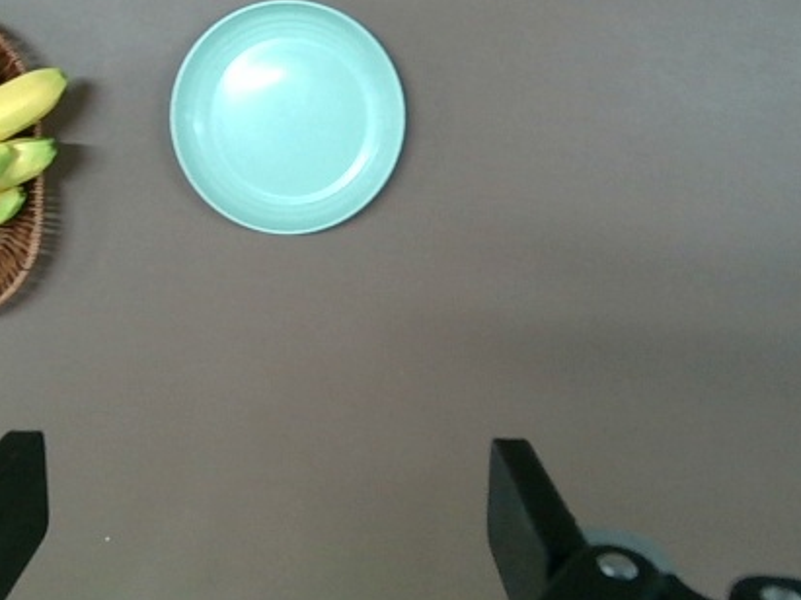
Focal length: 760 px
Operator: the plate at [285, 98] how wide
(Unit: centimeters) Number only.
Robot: 20.1
